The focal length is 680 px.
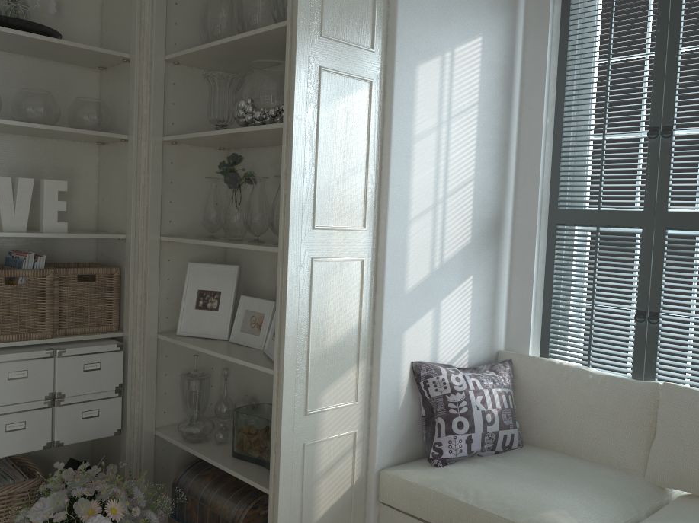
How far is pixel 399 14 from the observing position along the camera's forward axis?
91.3 inches

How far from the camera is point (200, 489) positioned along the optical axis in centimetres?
259

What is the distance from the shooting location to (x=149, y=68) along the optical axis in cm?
275

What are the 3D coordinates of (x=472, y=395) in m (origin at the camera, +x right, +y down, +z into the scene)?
(0.46, 0.50, 2.50)

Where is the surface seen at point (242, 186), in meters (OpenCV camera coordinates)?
(-0.43, -0.30, 2.70)

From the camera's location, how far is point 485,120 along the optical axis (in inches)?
106

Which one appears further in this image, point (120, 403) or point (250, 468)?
point (120, 403)

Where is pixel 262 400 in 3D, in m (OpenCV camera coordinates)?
(-0.37, 0.58, 2.85)

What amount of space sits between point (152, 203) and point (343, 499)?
138cm

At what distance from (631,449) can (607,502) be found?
33 centimetres

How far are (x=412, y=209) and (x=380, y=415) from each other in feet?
2.44

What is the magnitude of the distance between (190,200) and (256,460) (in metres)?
1.13

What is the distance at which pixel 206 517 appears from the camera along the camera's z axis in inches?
99.2

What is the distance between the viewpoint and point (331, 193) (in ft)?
7.26

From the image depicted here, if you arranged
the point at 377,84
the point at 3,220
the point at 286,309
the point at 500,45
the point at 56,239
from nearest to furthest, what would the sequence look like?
the point at 286,309, the point at 377,84, the point at 3,220, the point at 500,45, the point at 56,239

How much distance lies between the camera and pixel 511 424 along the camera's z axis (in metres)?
2.57

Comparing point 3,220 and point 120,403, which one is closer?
point 3,220

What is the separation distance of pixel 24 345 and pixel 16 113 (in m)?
0.88

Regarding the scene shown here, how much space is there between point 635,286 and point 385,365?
3.22ft

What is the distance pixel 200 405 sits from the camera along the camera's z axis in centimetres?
285

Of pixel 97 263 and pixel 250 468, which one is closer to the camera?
pixel 250 468

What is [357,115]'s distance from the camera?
7.44ft

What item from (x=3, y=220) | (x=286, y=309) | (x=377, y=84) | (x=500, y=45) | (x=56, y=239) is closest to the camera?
(x=286, y=309)
